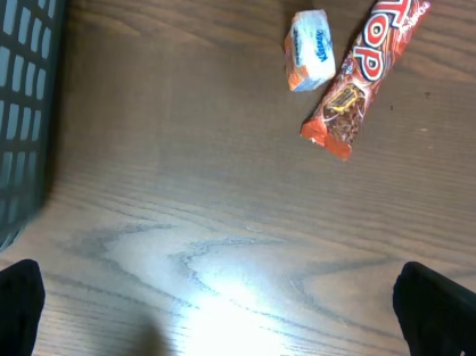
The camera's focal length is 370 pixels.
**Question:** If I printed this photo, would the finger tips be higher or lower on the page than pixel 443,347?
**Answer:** higher

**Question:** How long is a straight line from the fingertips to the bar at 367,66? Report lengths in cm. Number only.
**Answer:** 30.2

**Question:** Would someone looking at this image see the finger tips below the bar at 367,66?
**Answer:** yes

